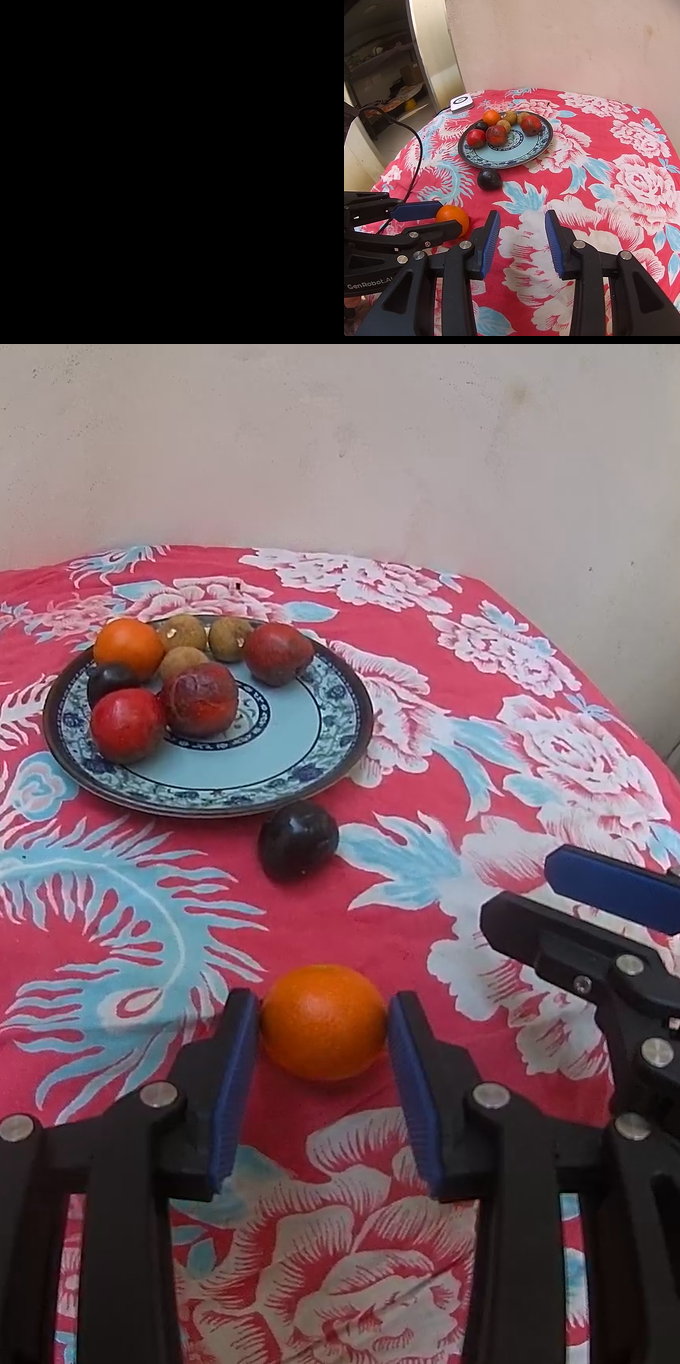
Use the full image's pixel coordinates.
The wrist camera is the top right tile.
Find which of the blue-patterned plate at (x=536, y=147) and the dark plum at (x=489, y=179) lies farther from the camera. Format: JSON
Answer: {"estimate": "blue-patterned plate"}
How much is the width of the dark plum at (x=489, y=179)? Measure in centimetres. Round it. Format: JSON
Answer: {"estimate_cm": 3}
